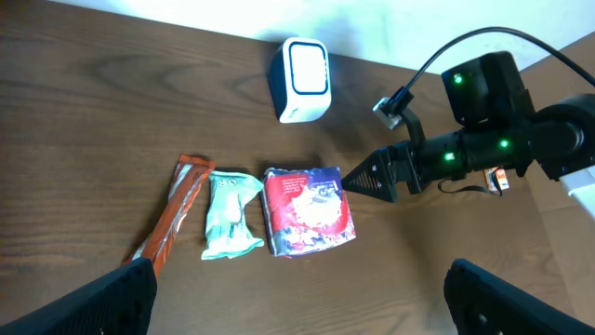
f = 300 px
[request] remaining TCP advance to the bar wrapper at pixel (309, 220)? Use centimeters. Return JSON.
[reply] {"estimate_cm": 28.5}
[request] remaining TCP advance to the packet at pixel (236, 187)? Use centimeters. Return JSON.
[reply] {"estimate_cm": 29.4}
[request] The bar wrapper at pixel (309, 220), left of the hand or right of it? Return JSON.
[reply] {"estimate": "right"}
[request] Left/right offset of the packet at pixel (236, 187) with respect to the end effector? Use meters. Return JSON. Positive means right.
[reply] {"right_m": -0.088}
